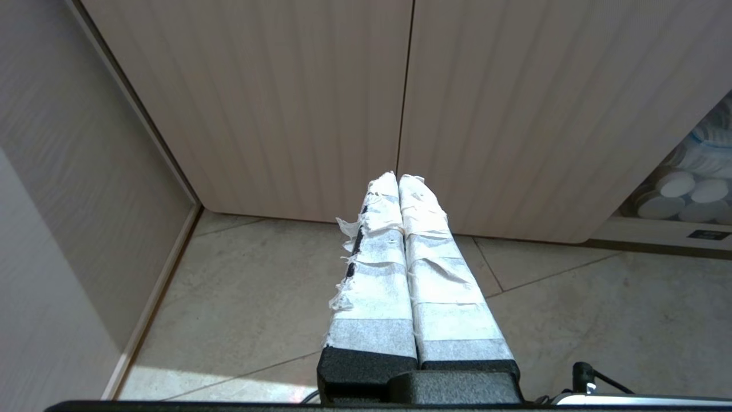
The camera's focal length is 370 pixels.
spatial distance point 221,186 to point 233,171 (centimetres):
6.2
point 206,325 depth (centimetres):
73.5
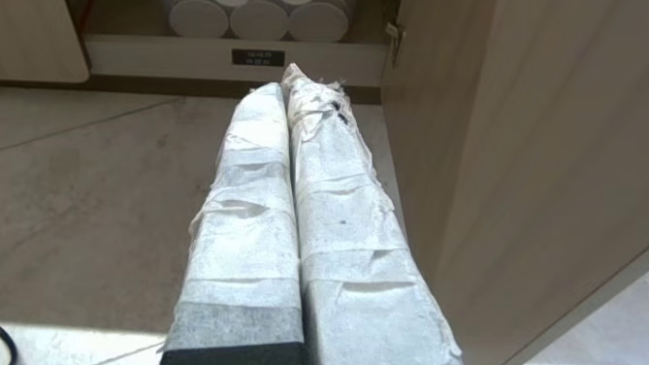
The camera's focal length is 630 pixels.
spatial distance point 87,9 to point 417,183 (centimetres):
53.9
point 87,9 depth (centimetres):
86.3
